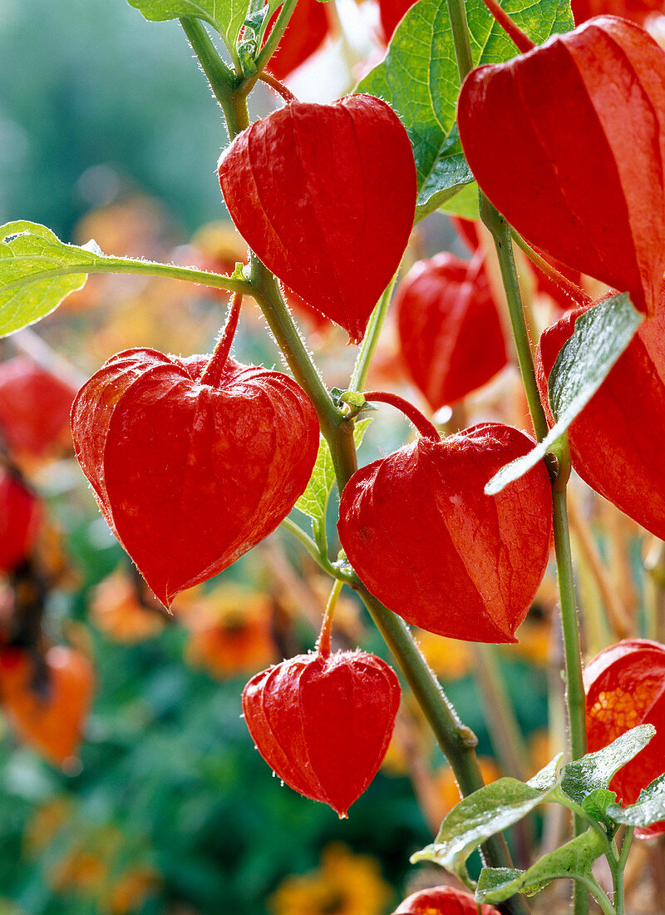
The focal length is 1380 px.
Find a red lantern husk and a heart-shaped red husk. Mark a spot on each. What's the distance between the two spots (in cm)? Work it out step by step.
Red lantern husk: at (451, 532), depth ≈ 27.8 cm
Heart-shaped red husk: at (192, 459), depth ≈ 27.7 cm
Gap across the image ≈ 5.4 cm
Depth gap = 27.8 - 27.7 = 0.1 cm
Distance = sqrt(gap across the image^2 + depth gap^2) = sqrt(5.4^2 + 0.1^2) = 5.4 cm
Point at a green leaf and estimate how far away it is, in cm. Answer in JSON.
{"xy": [578, 374], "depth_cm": 25.5}
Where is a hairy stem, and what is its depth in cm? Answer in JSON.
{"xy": [346, 467], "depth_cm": 30.8}
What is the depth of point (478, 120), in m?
0.260
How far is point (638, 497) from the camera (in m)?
0.278
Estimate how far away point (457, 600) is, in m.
0.282
